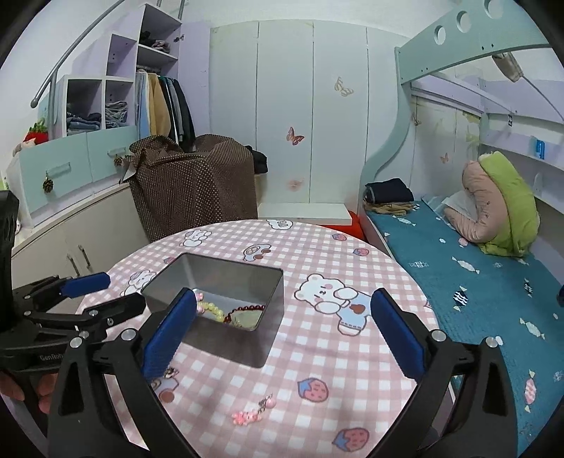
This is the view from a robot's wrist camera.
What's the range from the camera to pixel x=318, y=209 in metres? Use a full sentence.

In this image, the depth of pixel x=318, y=209 is roughly 1.50 m.

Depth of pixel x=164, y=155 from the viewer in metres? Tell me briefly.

By my estimate, pixel x=164, y=155 is 0.87 m from the camera.

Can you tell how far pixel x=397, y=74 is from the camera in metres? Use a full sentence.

The estimated depth of pixel x=397, y=74 from the camera is 1.11 m.

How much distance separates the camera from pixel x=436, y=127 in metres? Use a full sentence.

Relative to the camera, pixel x=436, y=127 sits at a depth of 1.22 m.

